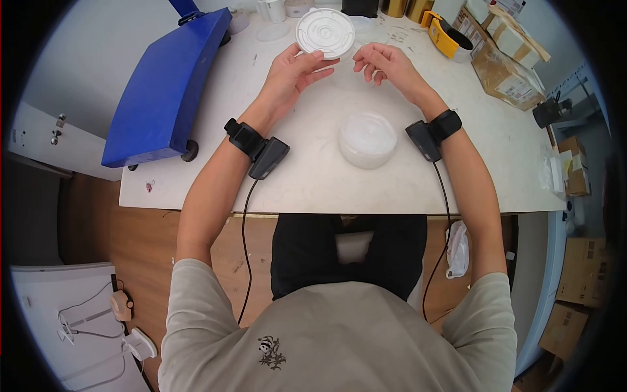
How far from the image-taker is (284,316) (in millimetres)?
306

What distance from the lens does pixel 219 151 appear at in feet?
0.878

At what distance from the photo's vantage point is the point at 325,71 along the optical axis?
0.910 feet

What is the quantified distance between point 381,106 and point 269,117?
0.651 ft

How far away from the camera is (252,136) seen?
0.266m

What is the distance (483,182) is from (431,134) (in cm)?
11.4

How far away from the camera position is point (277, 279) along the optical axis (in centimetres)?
54.1

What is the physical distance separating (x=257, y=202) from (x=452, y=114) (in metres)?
0.344

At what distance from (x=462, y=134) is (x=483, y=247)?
173 millimetres

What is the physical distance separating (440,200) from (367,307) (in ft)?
0.756

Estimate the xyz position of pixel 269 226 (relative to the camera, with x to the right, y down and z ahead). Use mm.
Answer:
(-227, 122, 1030)

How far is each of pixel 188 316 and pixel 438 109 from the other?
438 mm

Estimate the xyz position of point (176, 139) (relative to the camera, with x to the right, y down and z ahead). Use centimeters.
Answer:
(-21.9, -10.2, 25.7)

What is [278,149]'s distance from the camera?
0.284 meters

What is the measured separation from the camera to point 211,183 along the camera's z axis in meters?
0.260

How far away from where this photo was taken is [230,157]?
0.266 metres

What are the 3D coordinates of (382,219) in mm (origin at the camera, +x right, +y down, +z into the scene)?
(206, 51, 565)

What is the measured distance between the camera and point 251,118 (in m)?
0.261
